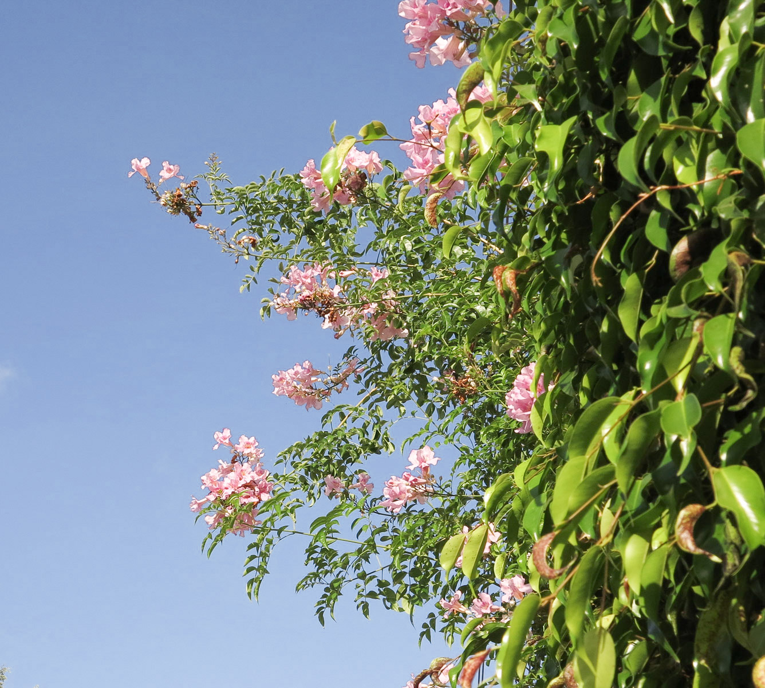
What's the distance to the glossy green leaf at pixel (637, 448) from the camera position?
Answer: 98.8 cm
